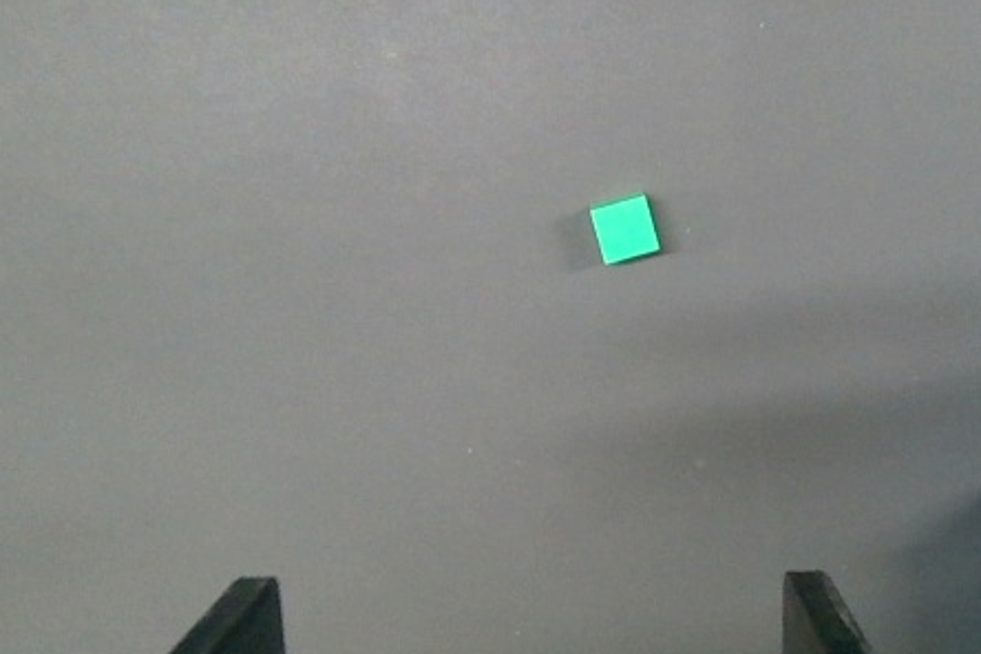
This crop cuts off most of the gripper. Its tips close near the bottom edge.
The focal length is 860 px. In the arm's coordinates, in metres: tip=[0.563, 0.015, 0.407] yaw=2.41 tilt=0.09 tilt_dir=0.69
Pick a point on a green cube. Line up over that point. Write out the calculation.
Green cube: pixel (624, 230)
Spot straight below the gripper: (583, 292)
Offset right in the picture ≈ 0.028 m
Offset up in the picture ≈ 0.042 m
Picture right, in the arm's axes = (cos(yaw), sin(yaw)) = (cos(2.41), sin(2.41)) = (-0.744, 0.668)
Picture up, in the arm's axes = (-sin(yaw), cos(yaw)) = (-0.668, -0.744)
Move = offset right × picture right + offset up × picture up = 0.028 × (-0.744, 0.668) + 0.042 × (-0.668, -0.744) = (-0.049, -0.013) m
Goal = tip + move = (0.563, 0.015) + (-0.049, -0.013) = (0.514, 0.002) m
Distance to move = √((-0.049)² + (-0.013)²) = 0.051 m
Lined up to begin with (within 0.02 m)? 0.051 ≥ 0.02, so no
